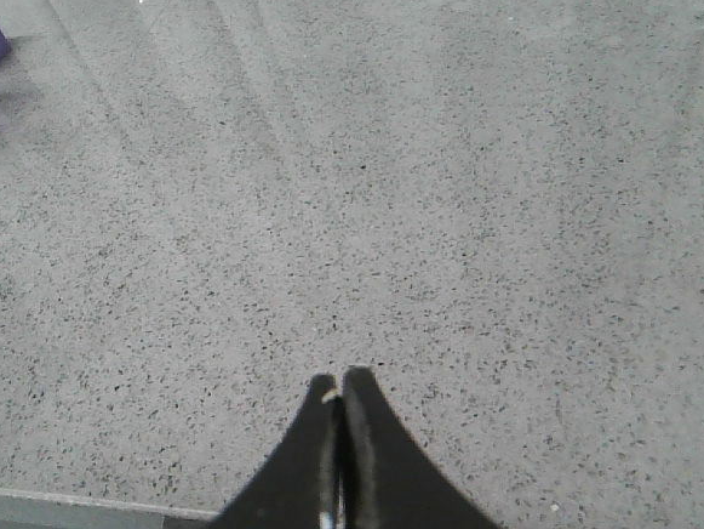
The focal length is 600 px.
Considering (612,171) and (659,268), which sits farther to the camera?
(612,171)

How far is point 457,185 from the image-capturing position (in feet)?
1.150

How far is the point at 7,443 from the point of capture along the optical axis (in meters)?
0.285

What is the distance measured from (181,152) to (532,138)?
237mm

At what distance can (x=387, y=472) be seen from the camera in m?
0.079

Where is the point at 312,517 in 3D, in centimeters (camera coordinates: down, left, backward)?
(2.9, 0.5, -6.9)

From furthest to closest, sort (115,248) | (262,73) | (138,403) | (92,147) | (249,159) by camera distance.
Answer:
(262,73) > (92,147) > (249,159) > (115,248) > (138,403)

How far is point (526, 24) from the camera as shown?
45.5 centimetres

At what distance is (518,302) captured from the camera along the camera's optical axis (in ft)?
0.948

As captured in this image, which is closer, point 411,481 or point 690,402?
point 411,481

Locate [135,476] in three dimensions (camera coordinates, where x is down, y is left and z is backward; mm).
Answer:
(92, 95, -262)

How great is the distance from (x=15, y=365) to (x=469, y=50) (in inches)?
14.33

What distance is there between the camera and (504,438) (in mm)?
247

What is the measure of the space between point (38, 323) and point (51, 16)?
1.433 ft

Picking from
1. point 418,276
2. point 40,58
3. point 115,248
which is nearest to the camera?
point 418,276

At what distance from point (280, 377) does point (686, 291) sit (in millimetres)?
191

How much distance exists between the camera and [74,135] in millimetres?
460

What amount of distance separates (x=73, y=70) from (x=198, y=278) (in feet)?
1.027

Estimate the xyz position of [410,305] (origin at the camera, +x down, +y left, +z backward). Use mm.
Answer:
(20, -29, -299)

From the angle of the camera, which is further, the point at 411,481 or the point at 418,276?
the point at 418,276

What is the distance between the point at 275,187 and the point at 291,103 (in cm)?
9.3

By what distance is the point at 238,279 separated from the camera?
33.0cm

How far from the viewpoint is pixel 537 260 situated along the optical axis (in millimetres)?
304
